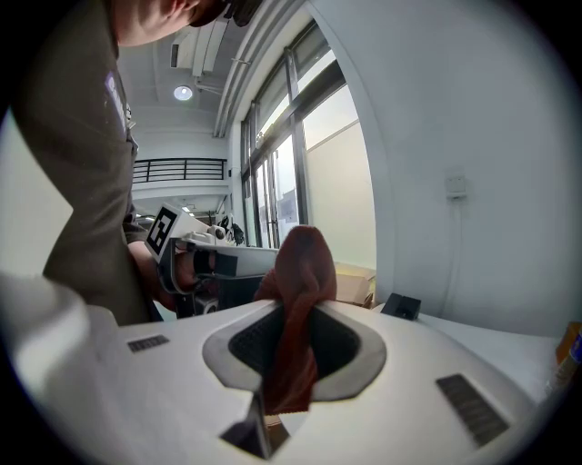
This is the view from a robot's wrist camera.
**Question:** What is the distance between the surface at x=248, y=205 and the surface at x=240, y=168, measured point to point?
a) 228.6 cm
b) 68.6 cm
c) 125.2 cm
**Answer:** c)

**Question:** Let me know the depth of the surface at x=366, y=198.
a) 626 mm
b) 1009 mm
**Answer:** b)

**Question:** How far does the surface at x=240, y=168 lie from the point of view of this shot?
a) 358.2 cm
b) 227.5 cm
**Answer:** a)

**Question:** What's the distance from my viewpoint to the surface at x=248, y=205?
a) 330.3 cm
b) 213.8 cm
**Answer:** a)

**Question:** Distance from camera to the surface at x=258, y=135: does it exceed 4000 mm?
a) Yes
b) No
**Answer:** b)

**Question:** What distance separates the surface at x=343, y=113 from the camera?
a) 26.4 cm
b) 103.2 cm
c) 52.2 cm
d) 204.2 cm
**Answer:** b)

